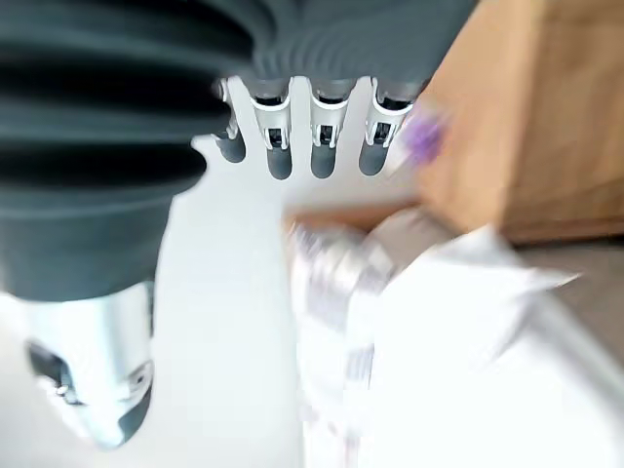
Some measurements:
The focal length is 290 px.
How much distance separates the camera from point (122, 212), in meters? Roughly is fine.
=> 0.09 m
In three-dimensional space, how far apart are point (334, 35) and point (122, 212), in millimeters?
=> 80 mm
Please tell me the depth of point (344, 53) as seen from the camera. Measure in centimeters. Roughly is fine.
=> 7 cm
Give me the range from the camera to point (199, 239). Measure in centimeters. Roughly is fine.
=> 75 cm
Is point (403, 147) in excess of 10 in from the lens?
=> Yep
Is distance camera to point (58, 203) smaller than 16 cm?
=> Yep
